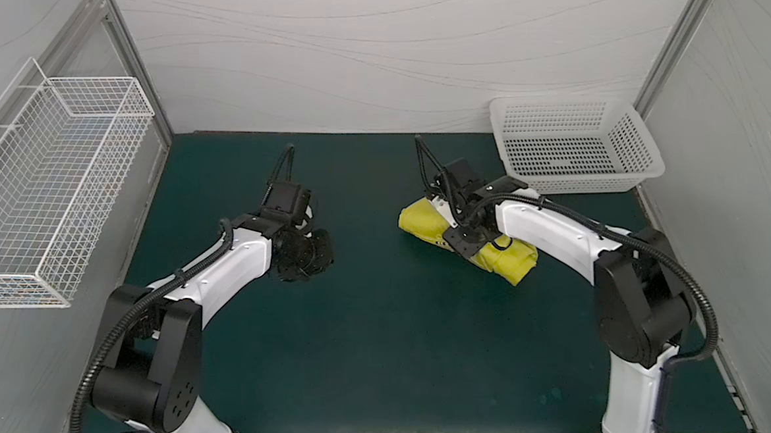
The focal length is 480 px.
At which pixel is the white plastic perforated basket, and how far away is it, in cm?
(586, 144), 122.1 cm
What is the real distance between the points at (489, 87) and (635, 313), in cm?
76.5
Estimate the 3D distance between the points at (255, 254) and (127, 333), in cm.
17.0
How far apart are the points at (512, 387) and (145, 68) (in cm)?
100.9
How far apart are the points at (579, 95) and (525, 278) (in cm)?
54.6
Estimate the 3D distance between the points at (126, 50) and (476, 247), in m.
0.835
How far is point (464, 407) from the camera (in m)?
0.820
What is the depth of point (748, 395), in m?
0.887
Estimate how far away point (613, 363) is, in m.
0.580
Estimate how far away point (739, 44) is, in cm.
89.4
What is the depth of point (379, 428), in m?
0.802
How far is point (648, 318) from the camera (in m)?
0.512
